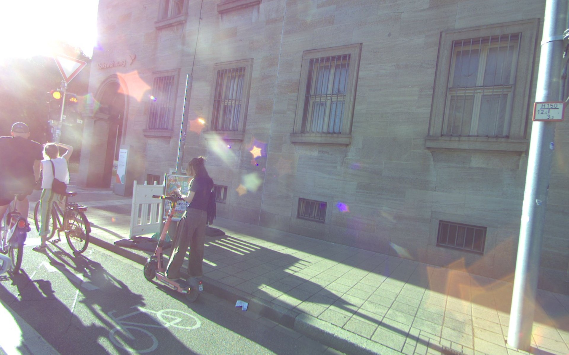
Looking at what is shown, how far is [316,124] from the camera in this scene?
7976 mm

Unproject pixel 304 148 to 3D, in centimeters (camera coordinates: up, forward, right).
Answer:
(96, 775, 51)

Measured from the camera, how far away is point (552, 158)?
120 inches

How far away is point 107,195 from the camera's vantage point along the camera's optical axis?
11561 millimetres

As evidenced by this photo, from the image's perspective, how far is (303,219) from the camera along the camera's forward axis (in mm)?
7859

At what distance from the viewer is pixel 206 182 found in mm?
3894

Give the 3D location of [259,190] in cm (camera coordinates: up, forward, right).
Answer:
(-13, 847, -77)

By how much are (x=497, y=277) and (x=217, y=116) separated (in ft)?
27.8

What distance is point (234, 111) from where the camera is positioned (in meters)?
9.10

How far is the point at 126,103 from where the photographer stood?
39.9 feet

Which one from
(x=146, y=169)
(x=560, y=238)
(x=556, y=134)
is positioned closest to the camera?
(x=556, y=134)

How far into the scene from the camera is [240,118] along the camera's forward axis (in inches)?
350

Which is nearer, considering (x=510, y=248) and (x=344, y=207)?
(x=510, y=248)

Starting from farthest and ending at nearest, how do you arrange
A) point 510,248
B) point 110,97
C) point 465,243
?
1. point 110,97
2. point 465,243
3. point 510,248

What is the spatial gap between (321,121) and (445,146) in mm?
3146

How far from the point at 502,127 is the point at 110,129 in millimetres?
15643

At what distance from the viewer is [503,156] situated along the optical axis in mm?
5547

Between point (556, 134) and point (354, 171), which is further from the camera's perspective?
point (354, 171)

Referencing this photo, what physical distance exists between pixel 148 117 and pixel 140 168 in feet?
6.41

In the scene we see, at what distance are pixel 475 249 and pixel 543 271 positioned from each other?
2.85 metres

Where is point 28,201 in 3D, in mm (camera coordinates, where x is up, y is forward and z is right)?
(-229, 4194, -3697)

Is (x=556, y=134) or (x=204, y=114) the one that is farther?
(x=204, y=114)

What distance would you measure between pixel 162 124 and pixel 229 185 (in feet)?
14.6
